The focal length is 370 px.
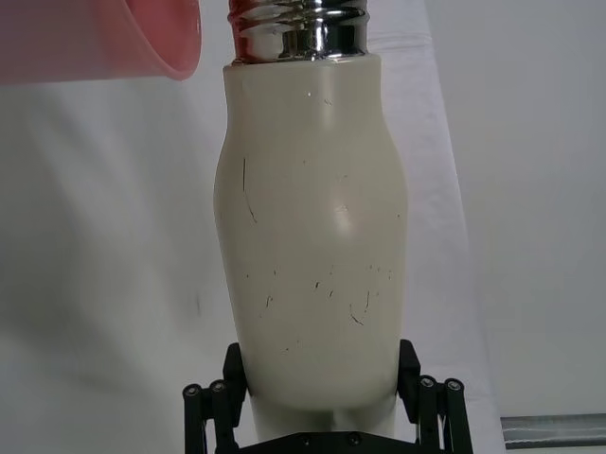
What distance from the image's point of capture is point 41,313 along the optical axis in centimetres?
14.9

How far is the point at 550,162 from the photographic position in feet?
2.095

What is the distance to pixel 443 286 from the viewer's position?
52.4 cm

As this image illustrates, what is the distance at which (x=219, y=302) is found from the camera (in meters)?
0.350

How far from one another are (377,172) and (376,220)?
0.047 feet

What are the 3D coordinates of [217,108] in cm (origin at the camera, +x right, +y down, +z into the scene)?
(-9.4, -13.4, 39.7)

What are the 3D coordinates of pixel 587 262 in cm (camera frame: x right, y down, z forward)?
(48.4, 5.0, 63.3)

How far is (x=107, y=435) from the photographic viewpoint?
18.1 cm

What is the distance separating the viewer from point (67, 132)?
0.571ft

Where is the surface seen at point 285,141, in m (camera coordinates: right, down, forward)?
(-0.005, -0.025, 0.101)

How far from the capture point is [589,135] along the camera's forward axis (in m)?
0.633

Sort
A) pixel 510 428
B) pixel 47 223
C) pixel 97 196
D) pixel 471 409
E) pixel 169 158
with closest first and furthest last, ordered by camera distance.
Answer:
pixel 47 223
pixel 97 196
pixel 169 158
pixel 471 409
pixel 510 428

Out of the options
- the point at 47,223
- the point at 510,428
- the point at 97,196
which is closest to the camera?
the point at 47,223

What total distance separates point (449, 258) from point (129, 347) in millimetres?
447

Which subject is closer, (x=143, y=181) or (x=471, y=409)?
(x=143, y=181)

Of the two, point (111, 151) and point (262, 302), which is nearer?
point (262, 302)

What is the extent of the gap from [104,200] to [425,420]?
184mm

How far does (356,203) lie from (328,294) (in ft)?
0.101

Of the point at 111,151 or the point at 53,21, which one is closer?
the point at 53,21

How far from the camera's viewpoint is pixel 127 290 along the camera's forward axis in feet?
0.686

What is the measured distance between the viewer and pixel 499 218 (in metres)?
0.652

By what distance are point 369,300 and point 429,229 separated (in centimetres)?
45.4

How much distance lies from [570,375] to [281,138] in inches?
29.46
